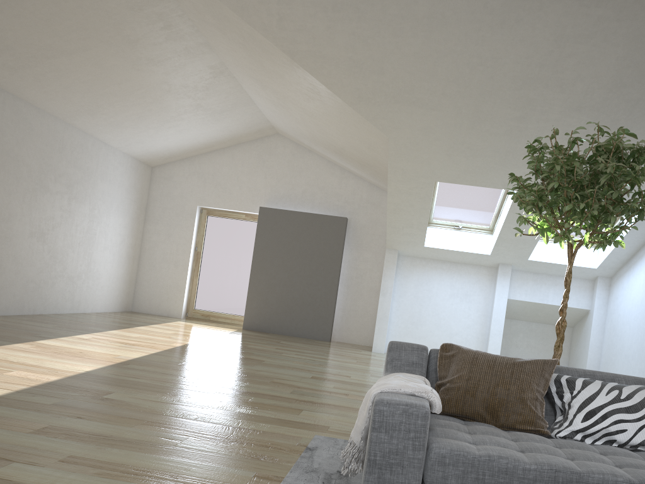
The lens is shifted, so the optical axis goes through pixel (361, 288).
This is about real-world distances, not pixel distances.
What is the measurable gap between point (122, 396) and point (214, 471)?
151 centimetres

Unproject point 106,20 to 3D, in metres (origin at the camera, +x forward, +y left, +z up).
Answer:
(5.91, 2.70, 2.83)

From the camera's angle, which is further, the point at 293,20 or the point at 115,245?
the point at 115,245

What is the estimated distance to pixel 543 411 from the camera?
2474 mm

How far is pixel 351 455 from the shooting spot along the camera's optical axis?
7.05 feet

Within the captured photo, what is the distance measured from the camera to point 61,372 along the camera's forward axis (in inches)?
168

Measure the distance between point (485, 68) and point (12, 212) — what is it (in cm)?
606

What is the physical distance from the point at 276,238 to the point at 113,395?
6.54 meters

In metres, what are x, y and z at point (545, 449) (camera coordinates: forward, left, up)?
(2.12, -0.70, -0.61)

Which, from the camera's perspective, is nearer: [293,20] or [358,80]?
[293,20]

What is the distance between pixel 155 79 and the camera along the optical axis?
7.38 m

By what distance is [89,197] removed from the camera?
346 inches

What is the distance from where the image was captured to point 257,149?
10487 mm

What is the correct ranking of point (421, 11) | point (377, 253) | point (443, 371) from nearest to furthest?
point (443, 371) < point (421, 11) < point (377, 253)

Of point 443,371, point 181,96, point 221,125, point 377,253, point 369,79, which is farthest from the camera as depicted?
point 377,253

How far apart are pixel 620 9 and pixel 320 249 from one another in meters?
6.35

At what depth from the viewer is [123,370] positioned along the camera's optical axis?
469 cm

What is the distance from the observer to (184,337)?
7.62 meters

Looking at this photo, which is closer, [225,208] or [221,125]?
[221,125]

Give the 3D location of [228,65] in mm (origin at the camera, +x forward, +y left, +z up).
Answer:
(7407, 1760, 2947)

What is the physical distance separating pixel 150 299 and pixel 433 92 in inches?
281

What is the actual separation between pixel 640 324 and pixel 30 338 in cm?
741

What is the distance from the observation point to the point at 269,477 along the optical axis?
2592mm
